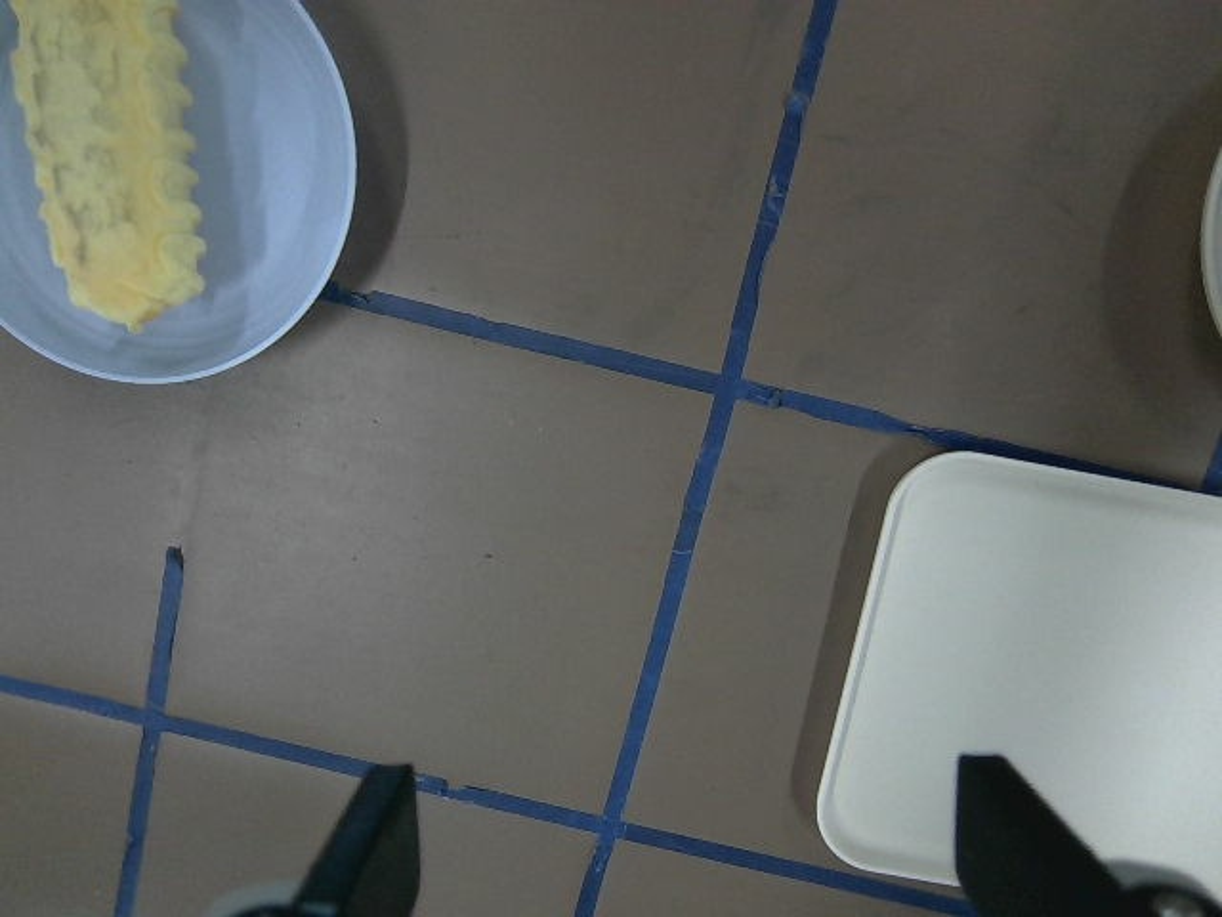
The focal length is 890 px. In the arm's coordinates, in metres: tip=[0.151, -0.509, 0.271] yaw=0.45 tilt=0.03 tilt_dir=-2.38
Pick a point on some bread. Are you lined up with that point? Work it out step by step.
Bread: at (104, 155)
Spot straight below the gripper: (657, 508)
Offset right in the image ≈ -0.225 m
Offset up in the image ≈ 0.161 m
Image right, in the arm's axes = (cos(yaw), sin(yaw)) = (cos(0.45), sin(0.45)) = (0.900, 0.435)
Image up, in the arm's axes = (-sin(yaw), cos(yaw)) = (-0.435, 0.900)
Move = offset right * image right + offset up * image up = -0.225 * (0.900, 0.435) + 0.161 * (-0.435, 0.900) = (-0.273, 0.047) m
Target = tip + move = (0.151, -0.509) + (-0.273, 0.047) = (-0.122, -0.462) m
Distance to move = sqrt((-0.273)^2 + 0.047^2) = 0.277 m
Lined up (within 0.02 m)? 0.277 >= 0.02, so no
